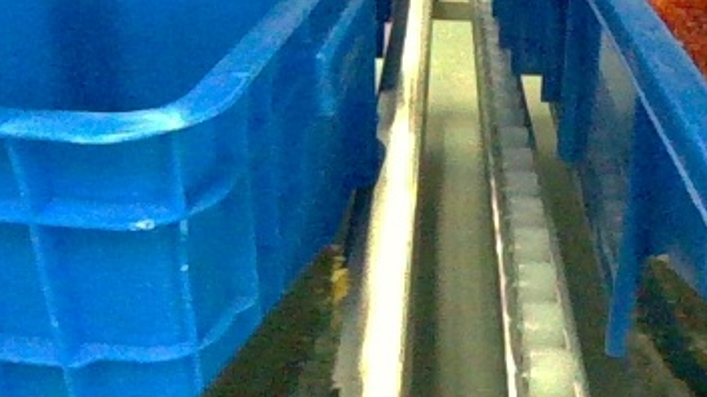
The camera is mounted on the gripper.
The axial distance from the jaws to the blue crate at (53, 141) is 0.085 meters.
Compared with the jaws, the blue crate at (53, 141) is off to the left.
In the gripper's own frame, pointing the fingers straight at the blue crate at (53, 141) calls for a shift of 0.094 meters to the left and 0.039 meters down.
